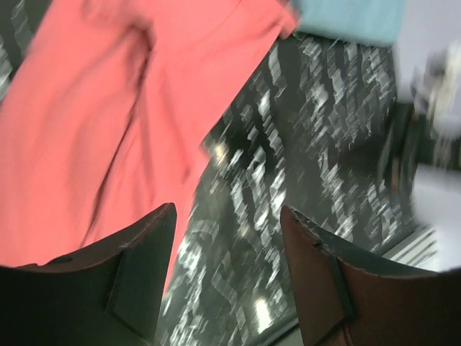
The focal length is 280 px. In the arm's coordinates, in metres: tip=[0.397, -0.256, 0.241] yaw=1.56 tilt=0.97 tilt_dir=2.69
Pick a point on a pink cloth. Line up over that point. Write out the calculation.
Pink cloth: pixel (122, 86)
Going straight down, the gripper lands at: (133, 186)
Gap right in the image ≈ -0.012 m
Gap up in the image ≈ 0.117 m
Image right, in the arm's axes = (cos(yaw), sin(yaw)) = (cos(1.56), sin(1.56)) = (0.011, 1.000)
Image up, in the arm's axes = (-sin(yaw), cos(yaw)) = (-1.000, 0.011)
Move = gap right × image right + gap up × image up = -0.012 × (0.011, 1.000) + 0.117 × (-1.000, 0.011) = (-0.117, -0.011) m
Goal = tip + move = (0.397, -0.256) + (-0.117, -0.011) = (0.280, -0.267) m
Length of the move = √((-0.117)² + (-0.011)²) = 0.118 m
Already lined up (within 0.02 m)? 0.118 ≥ 0.02, so no
